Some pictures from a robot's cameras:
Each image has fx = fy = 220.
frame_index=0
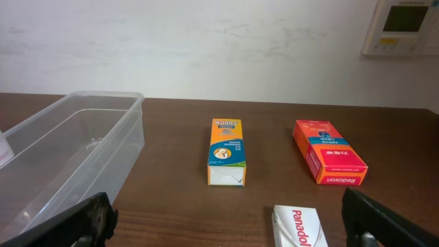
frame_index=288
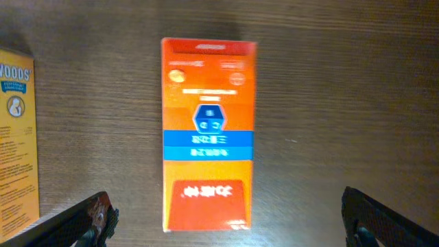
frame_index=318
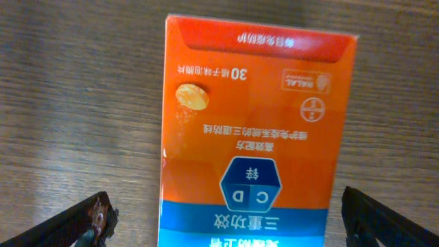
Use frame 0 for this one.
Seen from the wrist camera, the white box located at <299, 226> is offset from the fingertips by 9.2cm right.
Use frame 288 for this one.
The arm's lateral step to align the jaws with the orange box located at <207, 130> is 0.8cm left.
